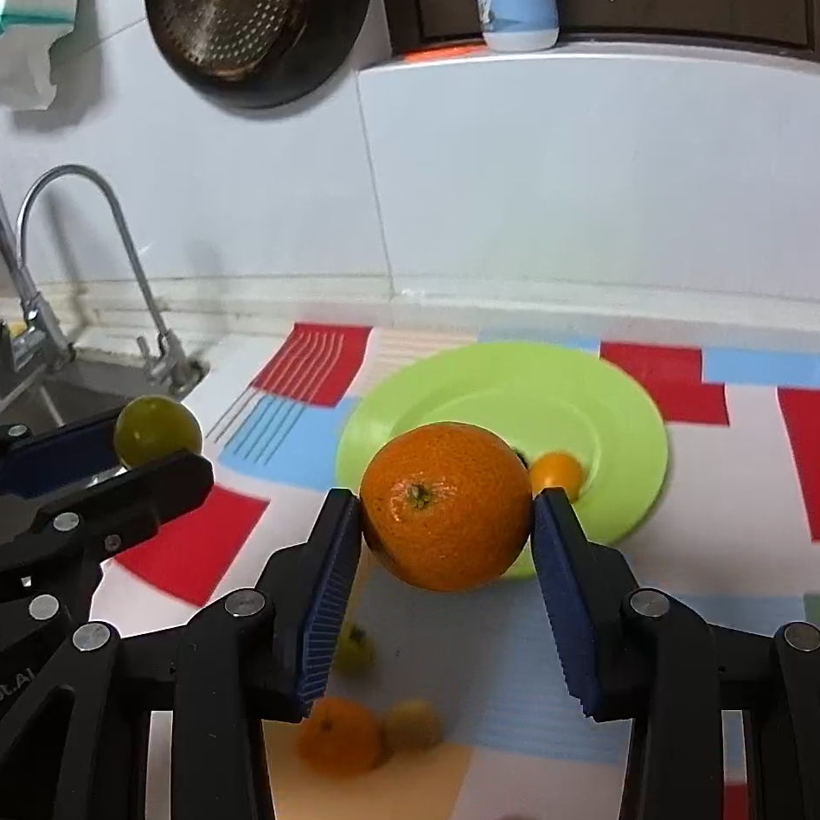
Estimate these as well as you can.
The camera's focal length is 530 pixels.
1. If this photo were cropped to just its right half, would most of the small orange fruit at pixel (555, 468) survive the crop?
yes
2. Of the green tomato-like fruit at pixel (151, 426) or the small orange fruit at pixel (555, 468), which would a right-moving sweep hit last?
the small orange fruit
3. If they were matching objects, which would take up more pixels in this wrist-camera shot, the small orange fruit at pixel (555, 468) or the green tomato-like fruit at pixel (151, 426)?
the green tomato-like fruit
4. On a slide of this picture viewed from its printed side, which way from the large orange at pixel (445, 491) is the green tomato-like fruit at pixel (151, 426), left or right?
left
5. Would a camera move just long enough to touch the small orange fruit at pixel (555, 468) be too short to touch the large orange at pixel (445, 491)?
no
